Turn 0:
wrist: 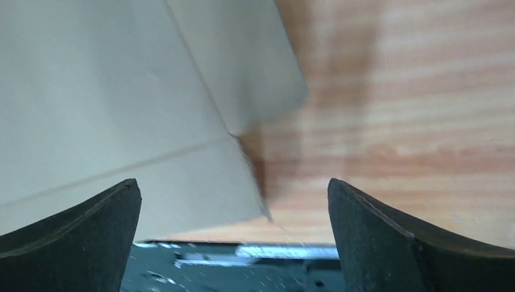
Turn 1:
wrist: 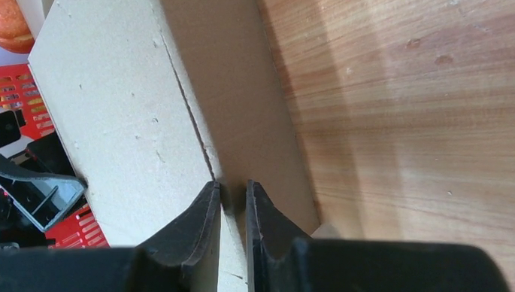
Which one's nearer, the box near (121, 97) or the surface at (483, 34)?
surface at (483, 34)
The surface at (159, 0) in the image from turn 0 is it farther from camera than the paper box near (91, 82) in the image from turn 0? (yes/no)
No.
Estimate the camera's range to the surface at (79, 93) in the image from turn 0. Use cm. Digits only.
19.5
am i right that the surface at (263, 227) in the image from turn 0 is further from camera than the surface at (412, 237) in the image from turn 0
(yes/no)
Yes.
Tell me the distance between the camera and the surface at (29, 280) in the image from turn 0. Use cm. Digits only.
6.8
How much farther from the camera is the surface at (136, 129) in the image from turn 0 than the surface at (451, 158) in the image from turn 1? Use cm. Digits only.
8.3
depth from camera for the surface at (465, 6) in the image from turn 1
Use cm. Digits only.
10.1
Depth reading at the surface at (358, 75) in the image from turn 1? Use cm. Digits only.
13.7
